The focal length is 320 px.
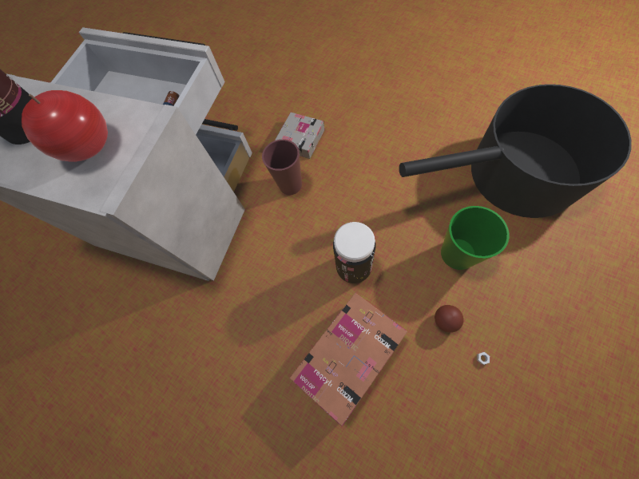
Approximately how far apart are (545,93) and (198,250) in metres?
0.649

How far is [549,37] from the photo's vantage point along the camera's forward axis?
74.0cm

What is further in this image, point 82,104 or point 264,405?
point 264,405

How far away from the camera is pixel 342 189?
64.2 cm

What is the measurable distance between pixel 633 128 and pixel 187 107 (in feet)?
2.691

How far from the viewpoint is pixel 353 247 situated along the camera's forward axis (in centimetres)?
45.5

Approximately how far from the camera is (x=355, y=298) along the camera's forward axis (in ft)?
1.638

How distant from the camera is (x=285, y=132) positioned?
2.206ft

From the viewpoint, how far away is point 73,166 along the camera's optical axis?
375mm

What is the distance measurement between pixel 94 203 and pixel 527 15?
98.8 cm

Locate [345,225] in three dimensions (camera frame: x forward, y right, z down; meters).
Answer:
(0.469, 0.038, -0.020)

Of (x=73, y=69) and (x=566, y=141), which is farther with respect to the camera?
(x=566, y=141)

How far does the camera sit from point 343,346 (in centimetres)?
47.4

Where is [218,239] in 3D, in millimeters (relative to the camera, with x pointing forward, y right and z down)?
(573, -179, -1)

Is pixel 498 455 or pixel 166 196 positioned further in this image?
pixel 498 455

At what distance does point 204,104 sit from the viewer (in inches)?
19.25

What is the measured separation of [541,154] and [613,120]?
11.6 cm

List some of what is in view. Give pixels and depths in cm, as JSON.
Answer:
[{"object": "cup", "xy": [282, 159], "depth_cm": 61.6}, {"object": "box", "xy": [302, 132], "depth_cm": 66.8}, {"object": "ball", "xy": [449, 318], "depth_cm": 49.2}]
